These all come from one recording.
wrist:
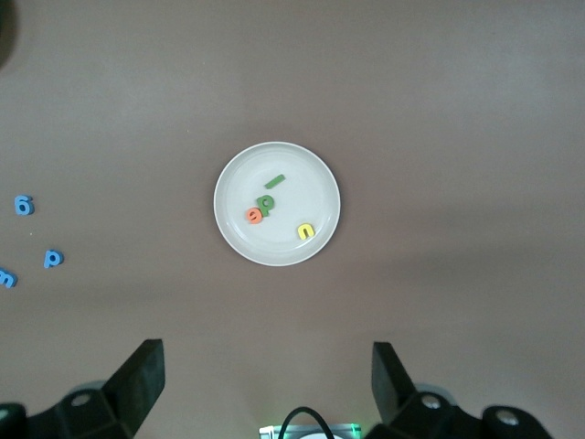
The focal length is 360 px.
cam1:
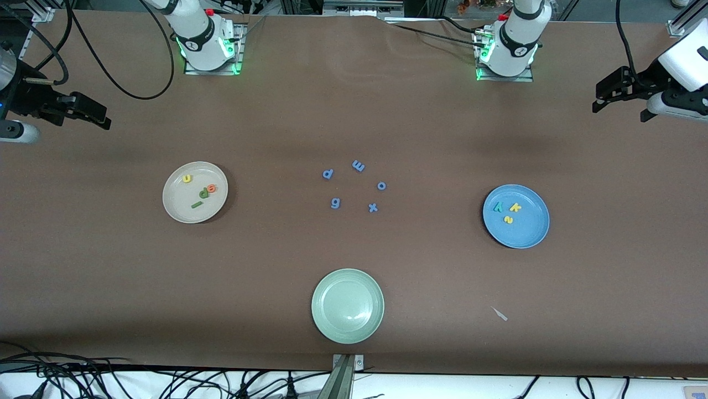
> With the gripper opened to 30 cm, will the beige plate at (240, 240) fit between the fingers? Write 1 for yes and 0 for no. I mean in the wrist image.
1
